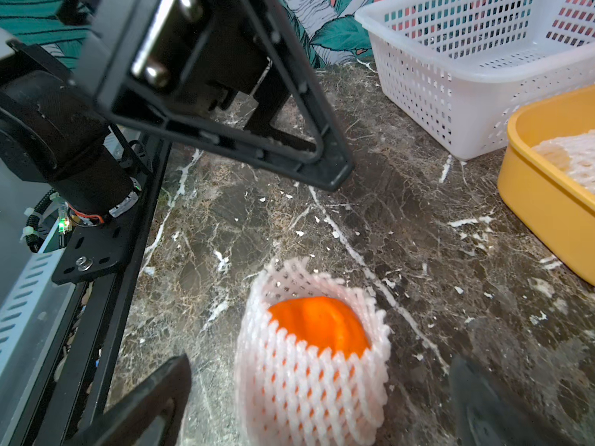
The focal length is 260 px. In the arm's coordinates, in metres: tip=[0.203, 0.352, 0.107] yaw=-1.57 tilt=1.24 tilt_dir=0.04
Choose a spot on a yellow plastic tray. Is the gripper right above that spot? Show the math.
Yellow plastic tray: at (547, 197)
Spot straight below the gripper: (336, 420)
Gap right in the picture ≈ 0.162 m
Gap up in the picture ≈ 0.114 m
Picture right, in the arm's axes = (cos(yaw), sin(yaw)) = (cos(-1.57), sin(-1.57)) = (0.001, -1.000)
Picture up, in the arm's axes = (-sin(yaw), cos(yaw)) = (1.000, 0.001)
Move = gap right × picture right + gap up × picture up = 0.162 × (0.001, -1.000) + 0.114 × (1.000, 0.001) = (0.114, -0.162) m
New position = tip + move = (0.203, 0.352) + (0.114, -0.162) = (0.317, 0.190) m
Distance to move = √(0.114² + (-0.162)²) = 0.198 m
Lined up (within 0.02 m)? 0.198 ≥ 0.02, so no
